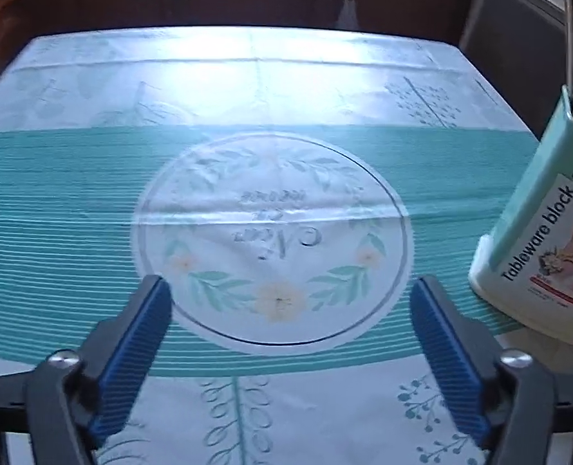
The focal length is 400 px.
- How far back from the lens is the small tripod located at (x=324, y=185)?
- Small tripod not visible
- What distance is the surface at (x=73, y=217) from the camera at?
- Roughly 29.9 cm
